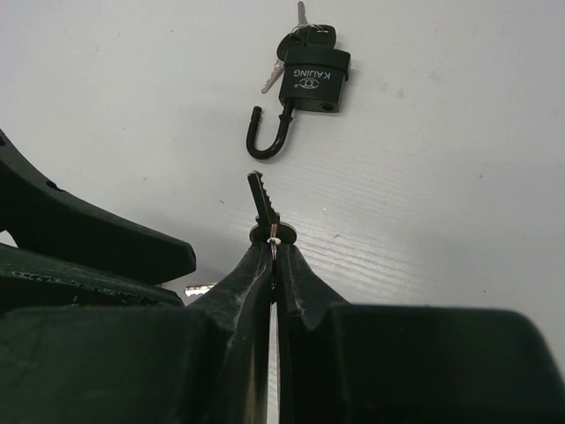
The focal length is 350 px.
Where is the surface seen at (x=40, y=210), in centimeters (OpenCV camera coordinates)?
(-11.3, 0.1, 16.1)

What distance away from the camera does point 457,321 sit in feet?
0.108

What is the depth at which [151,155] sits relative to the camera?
35.0 centimetres

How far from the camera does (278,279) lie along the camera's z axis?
4.39 inches

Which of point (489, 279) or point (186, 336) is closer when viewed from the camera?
point (186, 336)

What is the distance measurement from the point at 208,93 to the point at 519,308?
1.054 feet

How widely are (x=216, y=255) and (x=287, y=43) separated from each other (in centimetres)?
20.8

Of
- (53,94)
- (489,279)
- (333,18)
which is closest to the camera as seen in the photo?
(489,279)

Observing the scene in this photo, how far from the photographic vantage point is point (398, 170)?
10.88 inches

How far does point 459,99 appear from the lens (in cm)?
27.9

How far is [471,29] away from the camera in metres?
0.292

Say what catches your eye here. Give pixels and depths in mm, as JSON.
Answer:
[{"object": "key", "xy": [262, 205], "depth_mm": 150}, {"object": "black padlock", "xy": [311, 75], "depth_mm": 291}]

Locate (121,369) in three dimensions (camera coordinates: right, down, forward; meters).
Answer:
(-0.014, 0.014, 0.030)

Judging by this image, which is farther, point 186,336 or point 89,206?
point 89,206

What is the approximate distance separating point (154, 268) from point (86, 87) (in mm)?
332

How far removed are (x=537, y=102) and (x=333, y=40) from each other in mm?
170

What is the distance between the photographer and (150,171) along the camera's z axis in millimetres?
344

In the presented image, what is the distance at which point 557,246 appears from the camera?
232mm
